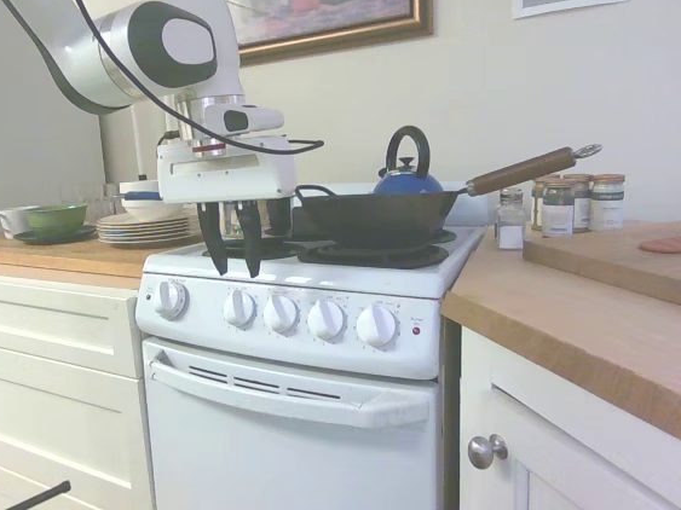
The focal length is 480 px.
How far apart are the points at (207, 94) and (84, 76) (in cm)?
13.0
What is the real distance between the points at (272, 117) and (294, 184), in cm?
8.1
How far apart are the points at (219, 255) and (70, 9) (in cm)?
33.0
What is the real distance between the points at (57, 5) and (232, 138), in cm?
22.7
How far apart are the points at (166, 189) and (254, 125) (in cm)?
17.7
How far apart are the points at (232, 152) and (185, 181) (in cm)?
8.8
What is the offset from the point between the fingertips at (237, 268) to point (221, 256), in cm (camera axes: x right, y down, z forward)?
-2.2, -1.5, 0.6
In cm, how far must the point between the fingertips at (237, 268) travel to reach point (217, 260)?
2.9
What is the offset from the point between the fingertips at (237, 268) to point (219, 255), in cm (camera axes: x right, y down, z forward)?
-2.4, -1.7, 0.2
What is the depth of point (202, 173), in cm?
60.0
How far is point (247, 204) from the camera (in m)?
0.584
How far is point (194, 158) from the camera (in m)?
0.605
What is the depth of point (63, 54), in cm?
51.1
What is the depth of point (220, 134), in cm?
55.2
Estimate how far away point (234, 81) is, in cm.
56.8
